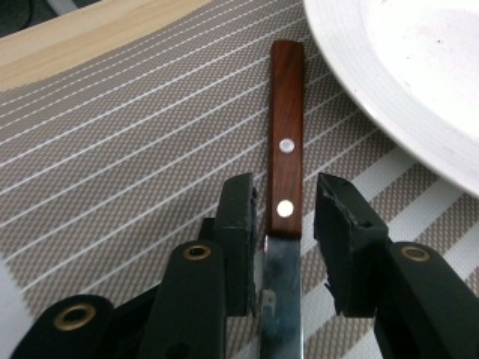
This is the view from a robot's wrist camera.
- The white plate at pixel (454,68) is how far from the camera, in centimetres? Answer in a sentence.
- Along the camera's viewing axis, the white plate at pixel (454,68) is 16.4 centimetres out.
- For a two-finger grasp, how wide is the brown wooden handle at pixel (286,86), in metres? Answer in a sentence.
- The width across the brown wooden handle at pixel (286,86) works out to 0.012 metres.
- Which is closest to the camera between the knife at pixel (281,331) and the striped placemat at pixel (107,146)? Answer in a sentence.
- In the depth comparison of the knife at pixel (281,331) and the striped placemat at pixel (107,146), the closer one is the knife.
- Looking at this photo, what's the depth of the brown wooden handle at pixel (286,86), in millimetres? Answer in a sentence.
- The brown wooden handle at pixel (286,86) lies at roughly 142 millimetres from the camera.
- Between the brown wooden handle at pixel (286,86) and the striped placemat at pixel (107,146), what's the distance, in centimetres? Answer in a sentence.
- The Euclidean distance from the brown wooden handle at pixel (286,86) to the striped placemat at pixel (107,146) measures 8.0 centimetres.
